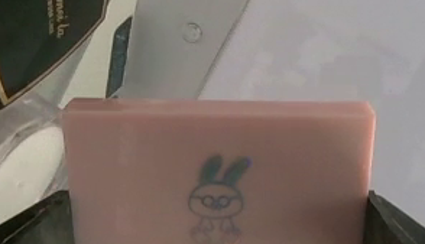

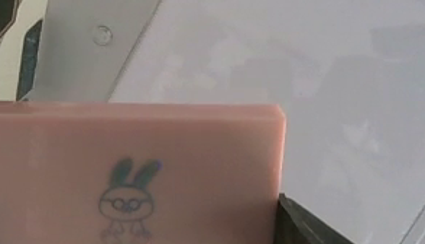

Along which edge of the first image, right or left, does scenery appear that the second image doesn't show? left
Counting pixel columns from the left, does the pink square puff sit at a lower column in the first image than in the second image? no
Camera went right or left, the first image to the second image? right
